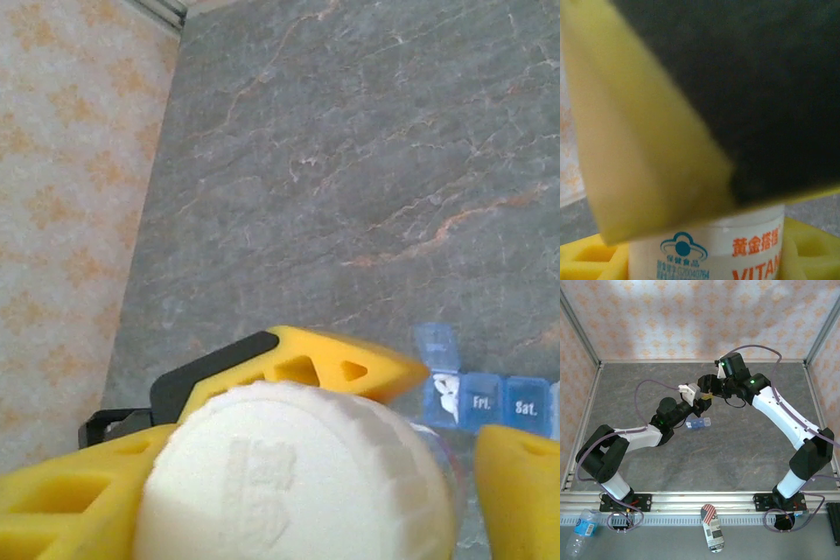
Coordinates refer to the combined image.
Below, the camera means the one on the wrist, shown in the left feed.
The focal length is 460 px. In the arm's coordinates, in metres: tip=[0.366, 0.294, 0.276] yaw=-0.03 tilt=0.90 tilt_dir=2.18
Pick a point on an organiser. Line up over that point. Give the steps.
Organiser: pixel (526, 406)
Where the gripper would land: (336, 448)
Error right in the image ≈ -0.025 m, after correcting for the viewing angle (in raw pixels, the point is right of the landing spot)
Error up in the image ≈ -0.003 m
Image right, in the arm's axes = (cos(yaw), sin(yaw)) = (cos(-0.03), sin(-0.03)) = (1.000, -0.030)
Image up, in the arm's axes = (-sin(yaw), cos(yaw)) = (0.030, 1.000)
Move = error right · image right + error up · image up = -0.025 · (1.000, -0.030) + (-0.003) · (0.030, 1.000) = (-0.025, -0.002) m
Target = tip + move = (0.366, 0.294) + (-0.025, -0.002) = (0.341, 0.292) m
Distance to move = √((-0.025)² + (-0.002)²) = 0.025 m
Lined up before the move (within 0.02 m)? 0.025 ≥ 0.02, so no
